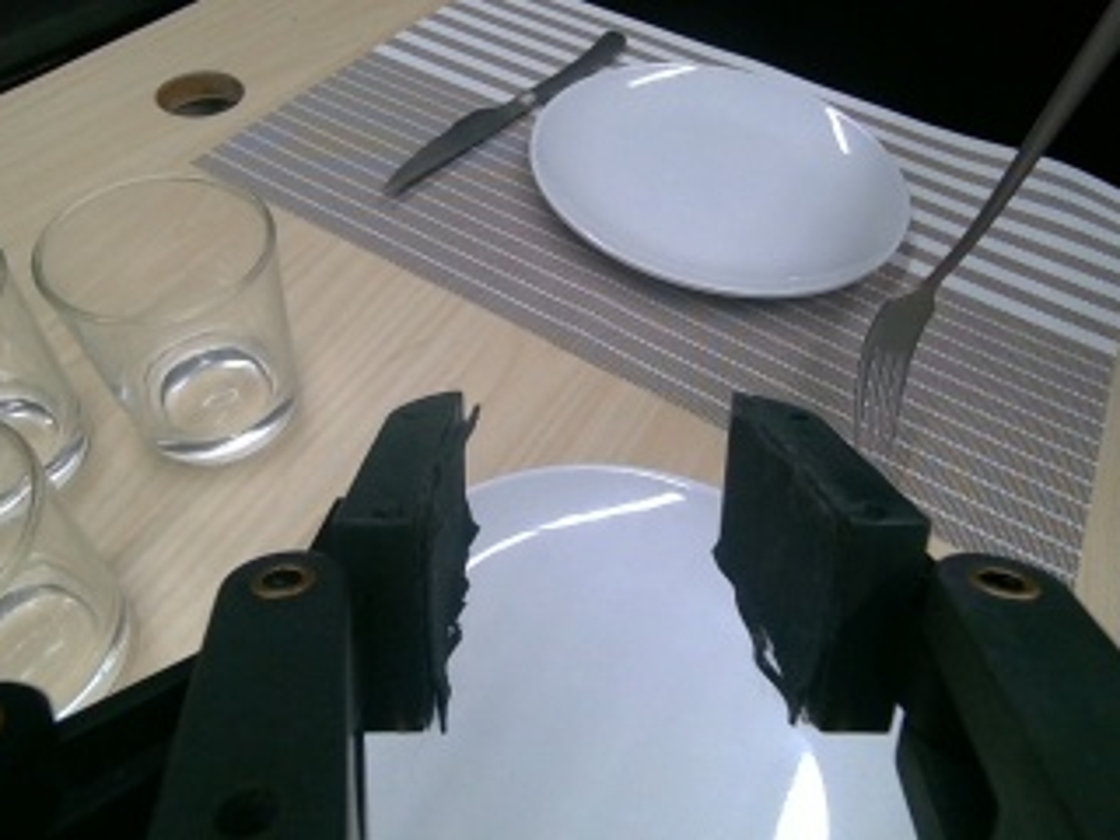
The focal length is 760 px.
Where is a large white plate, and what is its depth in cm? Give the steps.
Position in the image: (708, 173)
Endpoints: (534, 160), (906, 202)
Size in the image = sqrt((906 - 534)^2 + (202 - 160)^2) = 374 px
True size: about 19.7 cm
Depth = focal length * true size / size in the image = 760 * 19.7 / 374 = 40.0 cm
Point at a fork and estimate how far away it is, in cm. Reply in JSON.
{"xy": [876, 428], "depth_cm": 32.6}
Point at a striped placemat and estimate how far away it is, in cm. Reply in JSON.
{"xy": [1013, 376], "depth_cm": 35.2}
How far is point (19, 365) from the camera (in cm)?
24.1
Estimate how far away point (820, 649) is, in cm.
7.9
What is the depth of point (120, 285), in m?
0.280
